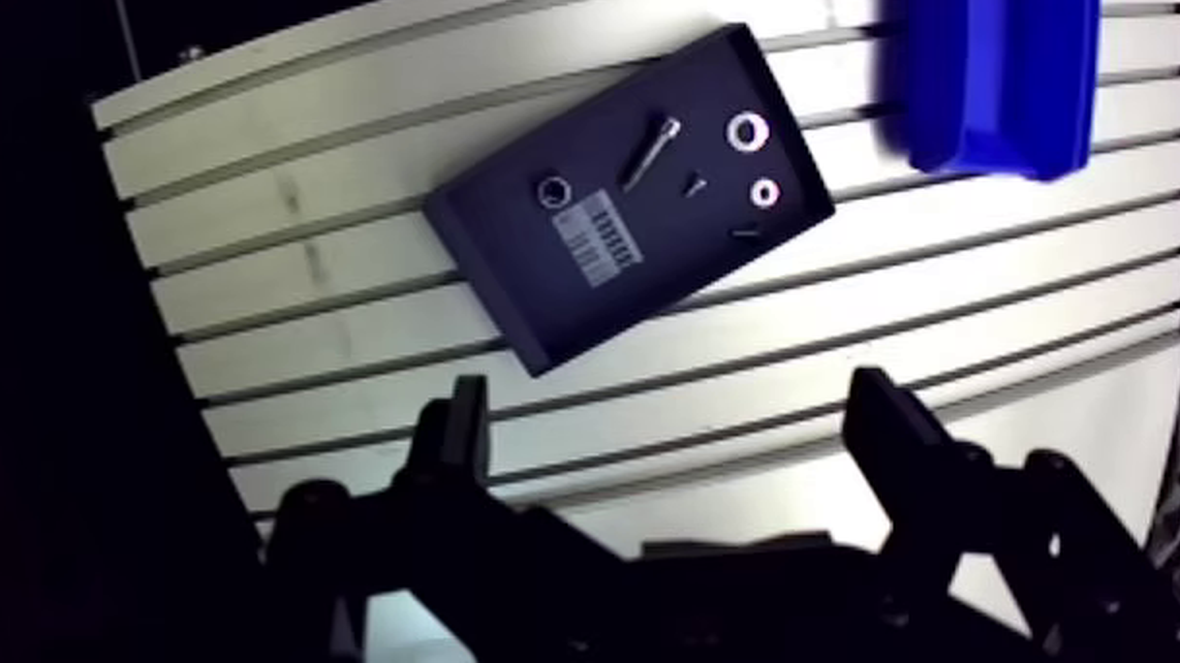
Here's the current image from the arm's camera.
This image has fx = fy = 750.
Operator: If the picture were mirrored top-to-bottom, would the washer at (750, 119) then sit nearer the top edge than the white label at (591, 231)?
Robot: no
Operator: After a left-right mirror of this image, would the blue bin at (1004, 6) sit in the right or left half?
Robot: left
